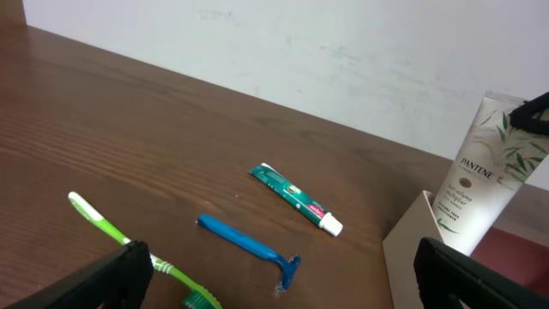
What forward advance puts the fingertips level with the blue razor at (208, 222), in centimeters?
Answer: ~16 cm
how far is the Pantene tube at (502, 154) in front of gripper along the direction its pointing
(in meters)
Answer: ~0.15 m
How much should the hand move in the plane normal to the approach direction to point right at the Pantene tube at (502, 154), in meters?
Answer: right: 0.20 m; down: 0.03 m
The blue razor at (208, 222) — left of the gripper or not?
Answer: yes
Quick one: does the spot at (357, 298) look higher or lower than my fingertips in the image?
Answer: lower
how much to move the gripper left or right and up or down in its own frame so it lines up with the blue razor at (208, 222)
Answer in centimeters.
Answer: left: 7 cm; down: 12 cm
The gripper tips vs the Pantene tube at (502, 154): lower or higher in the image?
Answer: lower
